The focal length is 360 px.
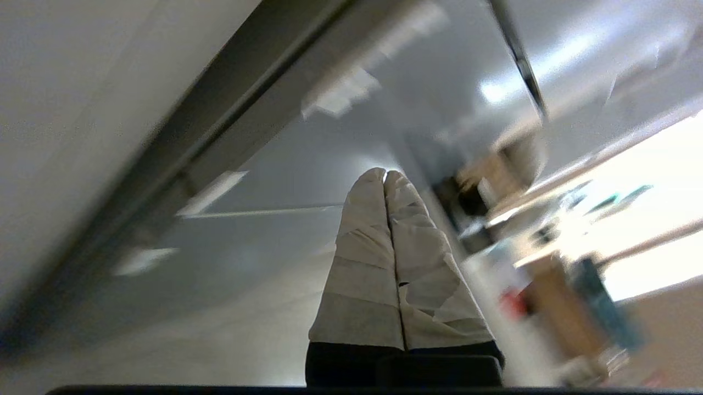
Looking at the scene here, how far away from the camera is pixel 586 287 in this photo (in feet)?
3.956
